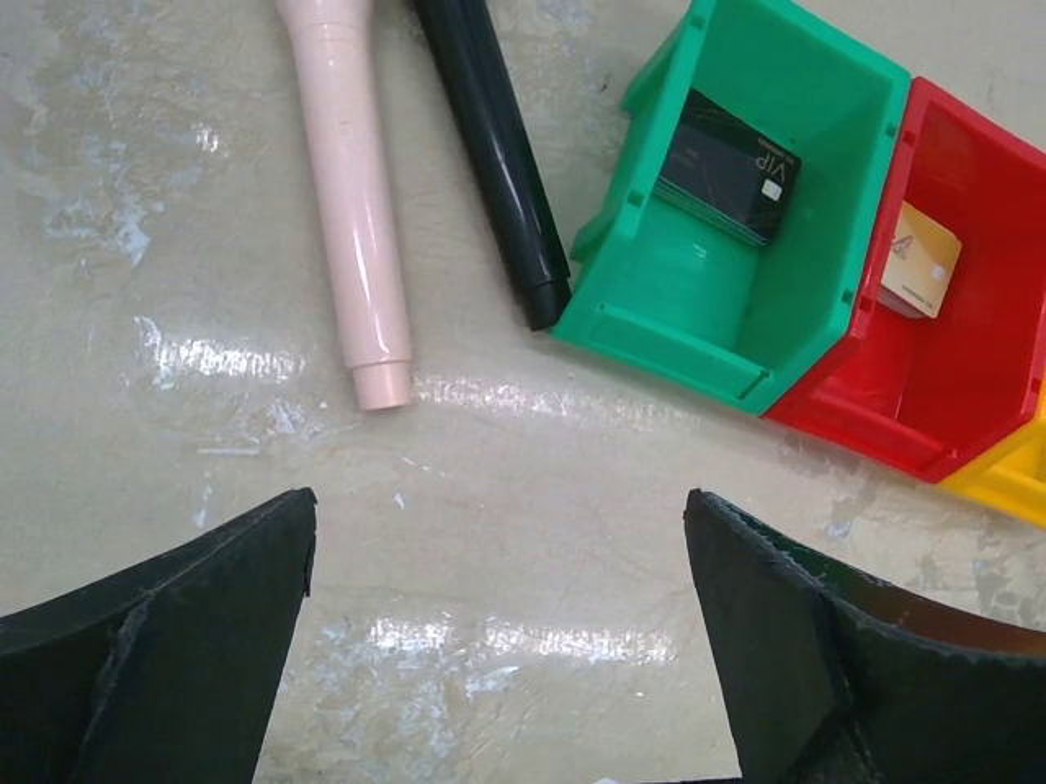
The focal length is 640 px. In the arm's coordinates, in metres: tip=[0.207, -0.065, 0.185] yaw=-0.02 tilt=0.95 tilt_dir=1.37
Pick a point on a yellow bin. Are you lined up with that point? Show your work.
Yellow bin: pixel (1004, 477)
Going straight down, the gripper lands at: (425, 474)
Offset right in the image ≈ 0.317 m
Offset up in the image ≈ -0.003 m
Image right, in the arm's axes = (cos(yaw), sin(yaw)) = (cos(-0.02), sin(-0.02)) = (1.000, -0.020)
Image up, in the arm's axes = (-sin(yaw), cos(yaw)) = (0.020, 1.000)
Move = offset right * image right + offset up * image up = 0.317 * (1.000, -0.020) + (-0.003) * (0.020, 1.000) = (0.317, -0.009) m
New position = tip + move = (0.207, -0.065) + (0.317, -0.009) = (0.524, -0.074) m
Distance to move = sqrt(0.317^2 + (-0.009)^2) = 0.317 m
Lined up (within 0.02 m)? 0.317 >= 0.02, so no
